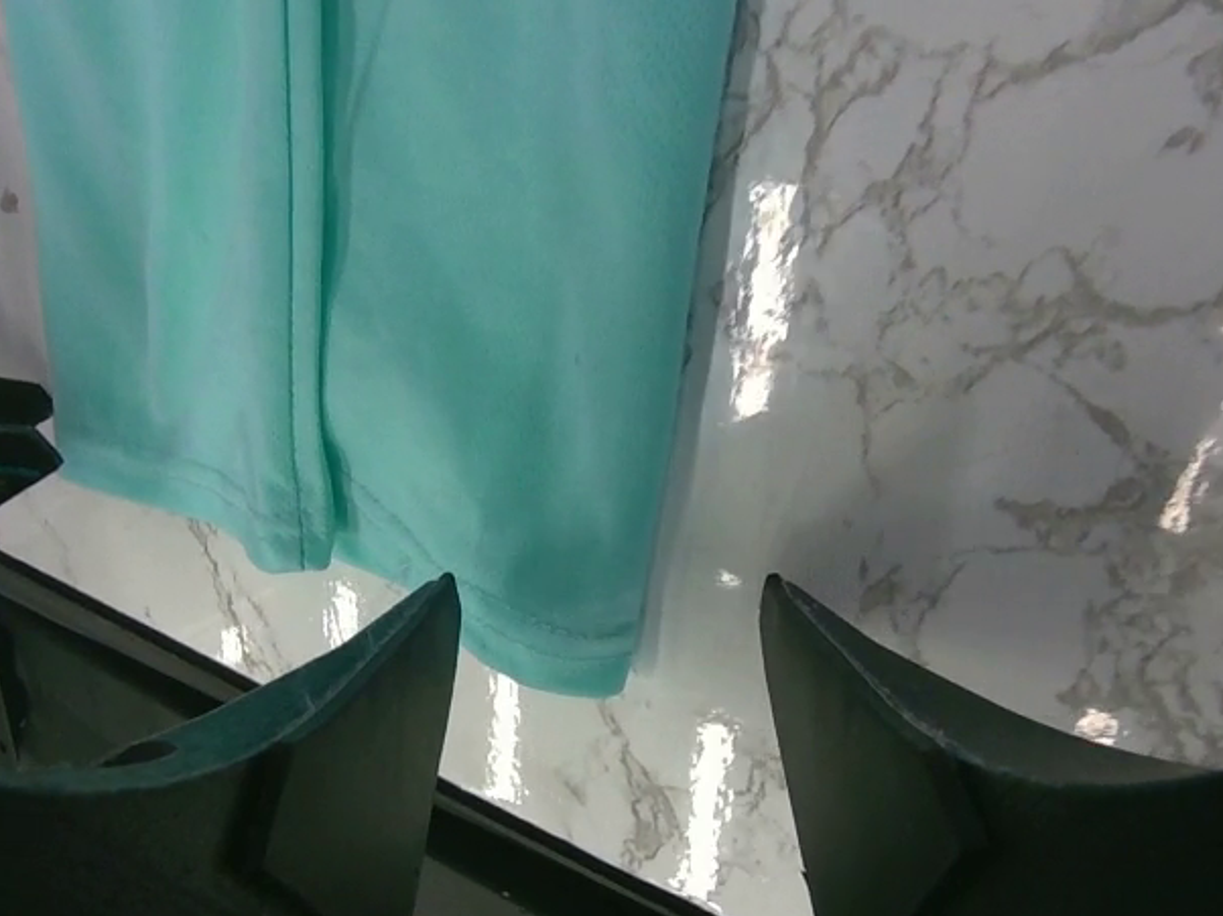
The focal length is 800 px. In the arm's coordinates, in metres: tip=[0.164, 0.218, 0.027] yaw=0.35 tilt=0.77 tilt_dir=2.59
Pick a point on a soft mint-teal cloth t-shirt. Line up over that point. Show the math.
Soft mint-teal cloth t-shirt: pixel (368, 244)
Where the gripper would land: (629, 586)
Error right in the image ≈ -0.066 m
Error up in the image ≈ 0.064 m
Image right, in the arm's axes = (cos(yaw), sin(yaw)) = (cos(0.35), sin(0.35)) = (0.939, 0.343)
Image up, in the arm's axes = (-sin(yaw), cos(yaw)) = (-0.343, 0.939)
Move = error right * image right + error up * image up = -0.066 * (0.939, 0.343) + 0.064 * (-0.343, 0.939) = (-0.084, 0.037) m
Goal = tip + move = (0.164, 0.218) + (-0.084, 0.037) = (0.080, 0.255) m
Length of the move = sqrt((-0.084)^2 + 0.037^2) = 0.092 m
Lined up already (within 0.02 m)? 0.092 >= 0.02, so no
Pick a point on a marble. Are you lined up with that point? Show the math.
Marble: pixel (978, 415)
Where the gripper would land: (629, 586)
Error right in the image ≈ 0.057 m
Error up in the image ≈ 0.038 m
Image right, in the arm's axes = (cos(yaw), sin(yaw)) = (cos(0.35), sin(0.35)) = (0.939, 0.343)
Image up, in the arm's axes = (-sin(yaw), cos(yaw)) = (-0.343, 0.939)
Move = error right * image right + error up * image up = 0.057 * (0.939, 0.343) + 0.038 * (-0.343, 0.939) = (0.040, 0.055) m
Goal = tip + move = (0.164, 0.218) + (0.040, 0.055) = (0.204, 0.273) m
Length of the move = sqrt(0.040^2 + 0.055^2) = 0.068 m
Lined up (within 0.02 m)? 0.068 >= 0.02, so no
